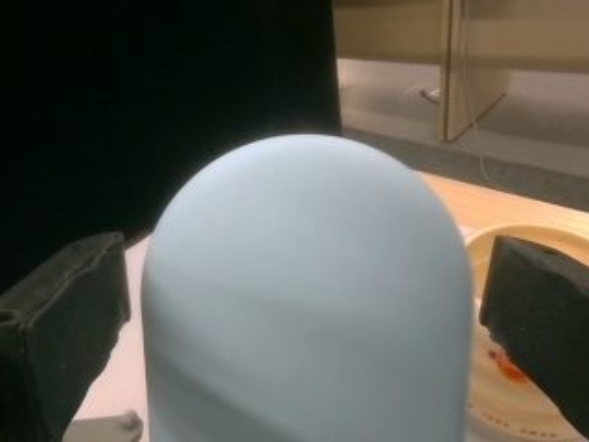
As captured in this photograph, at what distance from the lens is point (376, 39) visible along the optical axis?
1.824 meters

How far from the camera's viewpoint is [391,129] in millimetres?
2085

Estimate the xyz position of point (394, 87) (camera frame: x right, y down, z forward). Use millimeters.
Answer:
(609, -818, 2495)

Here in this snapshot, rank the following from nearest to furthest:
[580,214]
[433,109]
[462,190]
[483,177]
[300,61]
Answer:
1. [580,214]
2. [462,190]
3. [300,61]
4. [483,177]
5. [433,109]

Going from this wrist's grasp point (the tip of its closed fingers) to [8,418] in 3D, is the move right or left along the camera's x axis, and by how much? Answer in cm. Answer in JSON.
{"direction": "left", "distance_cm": 4.6}

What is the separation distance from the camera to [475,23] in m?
1.539

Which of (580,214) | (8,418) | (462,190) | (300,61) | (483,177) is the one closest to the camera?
(8,418)

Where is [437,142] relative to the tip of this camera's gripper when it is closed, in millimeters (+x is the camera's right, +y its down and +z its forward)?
(655, -369, 1787)

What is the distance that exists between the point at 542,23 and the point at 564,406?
172.0cm

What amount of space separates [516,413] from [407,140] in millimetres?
1847

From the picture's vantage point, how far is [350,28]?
1.868 meters

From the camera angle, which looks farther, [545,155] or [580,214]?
[545,155]

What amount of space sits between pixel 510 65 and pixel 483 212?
139.6 centimetres

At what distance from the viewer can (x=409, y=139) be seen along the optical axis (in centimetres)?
197.5

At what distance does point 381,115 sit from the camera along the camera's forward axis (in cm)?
223.1

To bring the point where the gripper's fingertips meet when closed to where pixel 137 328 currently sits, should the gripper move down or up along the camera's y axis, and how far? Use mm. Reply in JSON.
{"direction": "down", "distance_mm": 98}

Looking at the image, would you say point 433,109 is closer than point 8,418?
No

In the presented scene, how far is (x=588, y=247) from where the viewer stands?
24.7 cm

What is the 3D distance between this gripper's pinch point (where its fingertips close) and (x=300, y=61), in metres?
1.429

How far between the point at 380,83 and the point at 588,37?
4.307ft

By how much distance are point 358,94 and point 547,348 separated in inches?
102.09

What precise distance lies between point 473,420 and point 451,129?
175.4cm

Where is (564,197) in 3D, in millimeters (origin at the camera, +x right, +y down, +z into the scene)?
(948, -81, 1473)

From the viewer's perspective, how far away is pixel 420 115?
84.55 inches

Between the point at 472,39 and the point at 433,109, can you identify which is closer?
the point at 472,39

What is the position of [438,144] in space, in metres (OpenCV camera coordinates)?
(0.660, -0.352, 1.888)

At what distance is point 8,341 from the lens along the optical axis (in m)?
0.058
